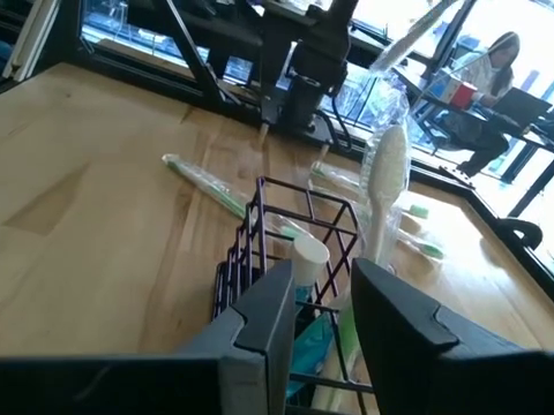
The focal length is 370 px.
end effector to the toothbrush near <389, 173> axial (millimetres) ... 45
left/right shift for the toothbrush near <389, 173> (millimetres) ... right 27
